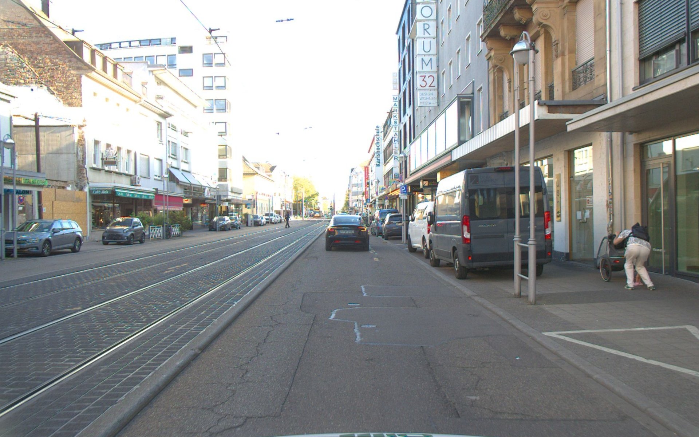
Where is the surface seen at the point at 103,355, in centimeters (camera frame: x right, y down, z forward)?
(-259, 139, 606)

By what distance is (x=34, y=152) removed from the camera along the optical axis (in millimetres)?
37455

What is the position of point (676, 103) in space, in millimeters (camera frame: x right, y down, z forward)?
(5540, -1831, 10148)

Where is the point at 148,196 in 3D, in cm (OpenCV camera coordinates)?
(-1570, -132, 4469)

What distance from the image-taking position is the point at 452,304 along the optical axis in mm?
10127

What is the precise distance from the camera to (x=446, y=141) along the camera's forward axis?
3246 cm

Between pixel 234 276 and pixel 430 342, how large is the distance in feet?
24.6

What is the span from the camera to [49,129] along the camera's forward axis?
37484 millimetres

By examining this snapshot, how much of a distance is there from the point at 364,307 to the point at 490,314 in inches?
80.8

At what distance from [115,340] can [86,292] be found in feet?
15.9

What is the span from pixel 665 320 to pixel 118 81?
44563mm

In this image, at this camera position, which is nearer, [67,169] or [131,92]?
[67,169]

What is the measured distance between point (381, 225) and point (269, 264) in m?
24.1

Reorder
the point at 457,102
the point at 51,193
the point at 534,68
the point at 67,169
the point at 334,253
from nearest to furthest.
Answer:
the point at 534,68, the point at 334,253, the point at 457,102, the point at 51,193, the point at 67,169

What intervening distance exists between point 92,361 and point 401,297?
6.11m

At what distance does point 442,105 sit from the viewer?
38022 millimetres

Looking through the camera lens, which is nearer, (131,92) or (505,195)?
(505,195)

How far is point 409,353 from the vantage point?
652 cm

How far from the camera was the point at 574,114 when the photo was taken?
14481 mm

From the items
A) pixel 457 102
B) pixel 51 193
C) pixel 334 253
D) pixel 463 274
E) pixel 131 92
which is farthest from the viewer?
pixel 131 92

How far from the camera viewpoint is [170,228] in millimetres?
42354

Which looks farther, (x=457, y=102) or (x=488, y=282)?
(x=457, y=102)

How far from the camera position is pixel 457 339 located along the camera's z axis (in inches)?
285
